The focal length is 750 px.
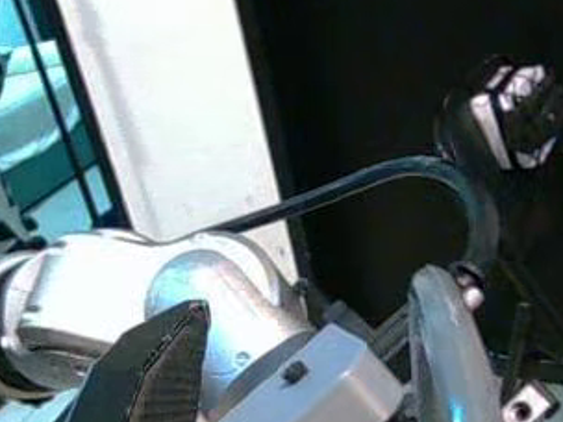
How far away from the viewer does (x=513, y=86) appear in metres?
0.959

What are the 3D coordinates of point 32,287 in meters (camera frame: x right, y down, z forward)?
(-0.106, 0.033, 0.335)

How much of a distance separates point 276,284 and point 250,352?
58 millimetres

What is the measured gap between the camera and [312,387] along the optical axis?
153 mm

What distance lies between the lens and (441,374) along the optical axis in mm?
81

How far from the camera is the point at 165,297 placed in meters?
0.285

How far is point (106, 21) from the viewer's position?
1251mm

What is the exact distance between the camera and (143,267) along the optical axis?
0.314m

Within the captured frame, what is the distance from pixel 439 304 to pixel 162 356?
1.35 inches

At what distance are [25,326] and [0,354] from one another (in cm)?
3.5

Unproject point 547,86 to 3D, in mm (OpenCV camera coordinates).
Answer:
(356, -169, 975)

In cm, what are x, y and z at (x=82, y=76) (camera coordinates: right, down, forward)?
(-33.4, -22.7, 131.4)

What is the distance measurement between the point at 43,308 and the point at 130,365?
9.90 inches

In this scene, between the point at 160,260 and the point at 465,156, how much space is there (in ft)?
2.312

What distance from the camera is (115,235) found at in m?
0.343

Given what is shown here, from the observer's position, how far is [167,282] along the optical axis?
289mm

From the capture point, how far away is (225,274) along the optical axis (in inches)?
10.91
